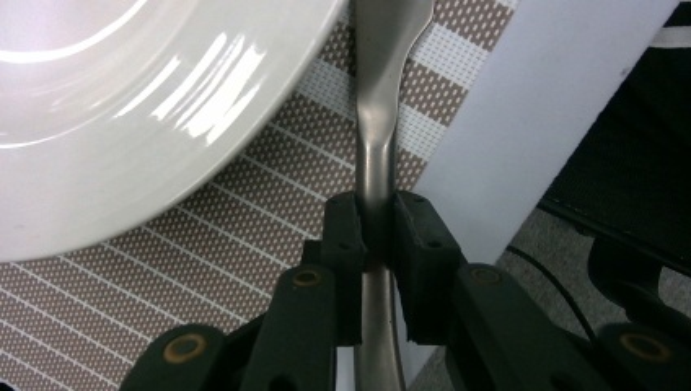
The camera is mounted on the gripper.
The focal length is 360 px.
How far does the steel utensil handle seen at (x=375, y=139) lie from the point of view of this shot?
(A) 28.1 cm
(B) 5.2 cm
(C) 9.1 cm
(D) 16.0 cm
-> C
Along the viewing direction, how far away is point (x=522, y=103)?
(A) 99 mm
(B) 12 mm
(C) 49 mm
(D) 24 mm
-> A
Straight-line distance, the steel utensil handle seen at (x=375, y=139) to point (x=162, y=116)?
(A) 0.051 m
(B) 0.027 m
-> A
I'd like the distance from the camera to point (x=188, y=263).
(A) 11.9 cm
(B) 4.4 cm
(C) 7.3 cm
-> A
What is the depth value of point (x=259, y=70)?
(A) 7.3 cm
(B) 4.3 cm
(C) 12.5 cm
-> A
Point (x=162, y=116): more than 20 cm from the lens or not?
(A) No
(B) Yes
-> A
